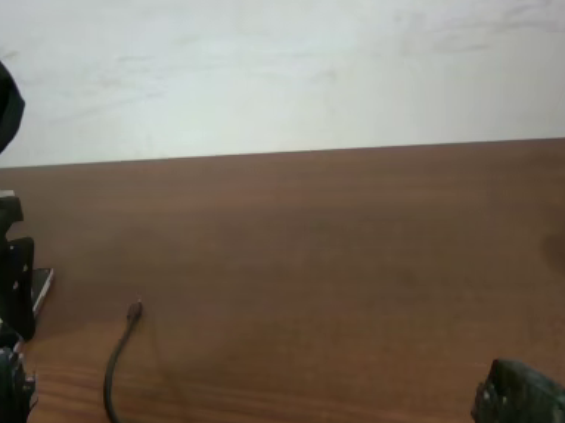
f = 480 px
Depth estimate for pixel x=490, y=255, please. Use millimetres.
~400 millimetres

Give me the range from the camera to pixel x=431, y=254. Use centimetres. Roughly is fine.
~41 centimetres

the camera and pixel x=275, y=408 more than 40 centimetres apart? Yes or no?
no

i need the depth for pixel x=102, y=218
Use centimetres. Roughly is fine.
~55 centimetres

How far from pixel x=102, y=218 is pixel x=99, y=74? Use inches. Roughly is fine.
~9 inches

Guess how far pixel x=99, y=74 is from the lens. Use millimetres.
~654 millimetres

